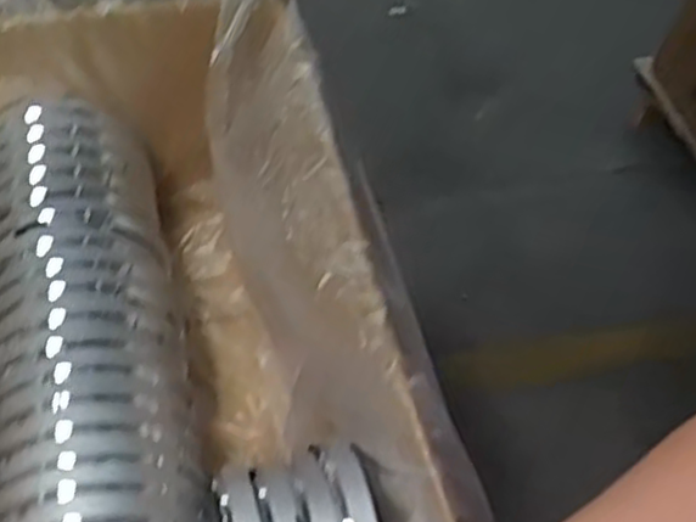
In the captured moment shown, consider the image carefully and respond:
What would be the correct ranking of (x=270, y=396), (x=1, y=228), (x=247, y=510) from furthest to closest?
(x=270, y=396), (x=1, y=228), (x=247, y=510)

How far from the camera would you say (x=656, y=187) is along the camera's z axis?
1.537 m

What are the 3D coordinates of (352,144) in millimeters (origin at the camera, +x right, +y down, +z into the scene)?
(-1, -208, 1663)

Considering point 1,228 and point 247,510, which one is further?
point 1,228

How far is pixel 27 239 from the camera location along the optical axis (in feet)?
1.848

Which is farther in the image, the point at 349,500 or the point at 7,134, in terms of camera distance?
the point at 7,134

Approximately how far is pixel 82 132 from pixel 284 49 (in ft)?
0.511

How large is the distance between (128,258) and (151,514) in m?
0.180

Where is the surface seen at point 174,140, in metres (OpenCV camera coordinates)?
(-0.131, -0.090, 0.662)

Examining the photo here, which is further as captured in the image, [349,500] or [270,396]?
[270,396]

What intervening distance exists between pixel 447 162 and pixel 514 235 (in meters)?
0.187

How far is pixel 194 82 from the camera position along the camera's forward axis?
631mm

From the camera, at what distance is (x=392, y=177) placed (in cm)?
174.3

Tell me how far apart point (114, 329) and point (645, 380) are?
3.413ft

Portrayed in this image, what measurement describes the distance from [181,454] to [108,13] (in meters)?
0.290

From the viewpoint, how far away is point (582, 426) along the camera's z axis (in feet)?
4.557

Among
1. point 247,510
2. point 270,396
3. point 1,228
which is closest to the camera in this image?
point 247,510

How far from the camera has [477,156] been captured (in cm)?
164.8

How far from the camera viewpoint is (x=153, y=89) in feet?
2.063

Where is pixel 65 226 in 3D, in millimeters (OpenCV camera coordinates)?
(-188, -23, 570)

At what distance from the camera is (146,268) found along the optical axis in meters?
0.572

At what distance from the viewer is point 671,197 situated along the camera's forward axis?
150.3 centimetres

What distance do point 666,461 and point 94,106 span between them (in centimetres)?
43.9
